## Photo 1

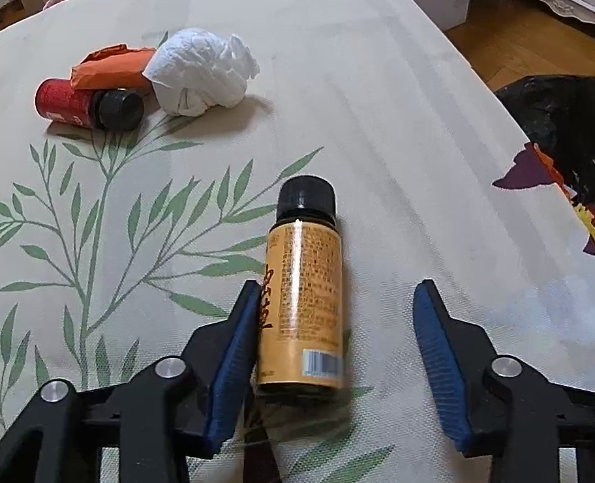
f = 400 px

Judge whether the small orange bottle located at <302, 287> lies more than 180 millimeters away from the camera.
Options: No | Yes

No

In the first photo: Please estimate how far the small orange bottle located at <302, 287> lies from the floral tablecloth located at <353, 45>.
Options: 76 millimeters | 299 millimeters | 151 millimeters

151 millimeters

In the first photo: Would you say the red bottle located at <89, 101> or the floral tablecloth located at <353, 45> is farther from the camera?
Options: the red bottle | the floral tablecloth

the floral tablecloth

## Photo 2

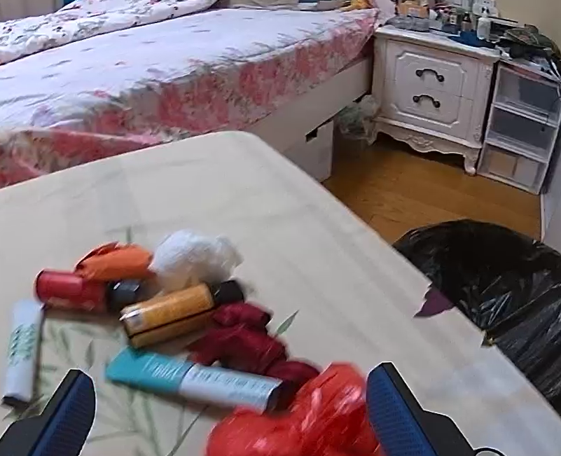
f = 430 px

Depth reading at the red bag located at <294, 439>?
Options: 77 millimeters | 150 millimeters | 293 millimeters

150 millimeters

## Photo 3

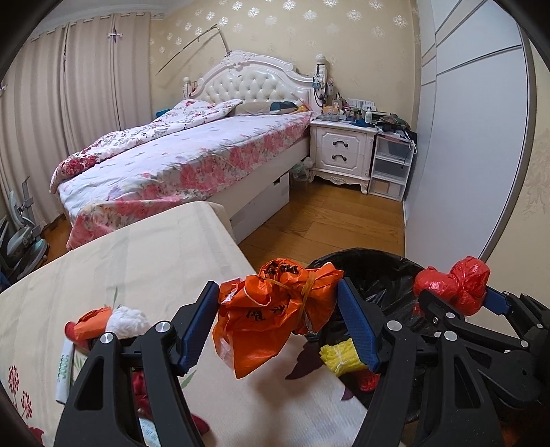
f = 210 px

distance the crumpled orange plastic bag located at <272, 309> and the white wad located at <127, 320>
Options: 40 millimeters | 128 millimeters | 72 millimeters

128 millimeters

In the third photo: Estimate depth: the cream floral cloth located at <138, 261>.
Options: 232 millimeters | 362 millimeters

232 millimeters

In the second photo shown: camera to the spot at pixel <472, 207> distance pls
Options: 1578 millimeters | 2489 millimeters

1578 millimeters

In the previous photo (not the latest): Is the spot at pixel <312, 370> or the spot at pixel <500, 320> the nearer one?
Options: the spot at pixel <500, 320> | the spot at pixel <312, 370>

the spot at pixel <312, 370>

